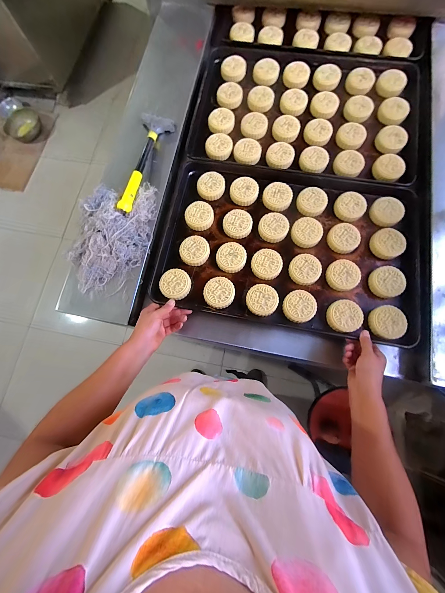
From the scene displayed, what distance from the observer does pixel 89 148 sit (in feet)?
6.01

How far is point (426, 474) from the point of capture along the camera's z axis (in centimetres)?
82.9

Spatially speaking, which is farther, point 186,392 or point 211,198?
point 211,198

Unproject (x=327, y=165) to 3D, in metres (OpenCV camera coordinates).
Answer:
(0.279, -0.350, 0.644)

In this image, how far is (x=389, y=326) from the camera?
516mm

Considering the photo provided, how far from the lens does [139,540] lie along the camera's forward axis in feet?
0.58

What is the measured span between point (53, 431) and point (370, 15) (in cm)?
129.0

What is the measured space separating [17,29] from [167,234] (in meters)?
2.13

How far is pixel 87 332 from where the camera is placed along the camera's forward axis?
1.66 metres

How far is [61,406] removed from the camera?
0.38m

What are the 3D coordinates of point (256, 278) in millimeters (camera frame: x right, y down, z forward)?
(82, -42, 585)

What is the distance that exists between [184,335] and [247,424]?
0.32 m

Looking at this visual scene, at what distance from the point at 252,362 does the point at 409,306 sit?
96.0 centimetres

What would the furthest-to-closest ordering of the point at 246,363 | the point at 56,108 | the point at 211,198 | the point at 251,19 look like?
the point at 56,108
the point at 246,363
the point at 251,19
the point at 211,198

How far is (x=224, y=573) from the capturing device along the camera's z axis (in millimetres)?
173

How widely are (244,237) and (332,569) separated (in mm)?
557

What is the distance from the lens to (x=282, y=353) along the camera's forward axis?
563 mm

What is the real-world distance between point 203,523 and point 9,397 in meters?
1.80

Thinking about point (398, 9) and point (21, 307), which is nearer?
point (398, 9)

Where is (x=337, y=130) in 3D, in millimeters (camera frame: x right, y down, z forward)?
(316, -454, 660)

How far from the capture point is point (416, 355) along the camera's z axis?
0.52 meters

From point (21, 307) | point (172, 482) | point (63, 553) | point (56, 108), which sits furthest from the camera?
point (56, 108)

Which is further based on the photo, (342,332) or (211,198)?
(211,198)
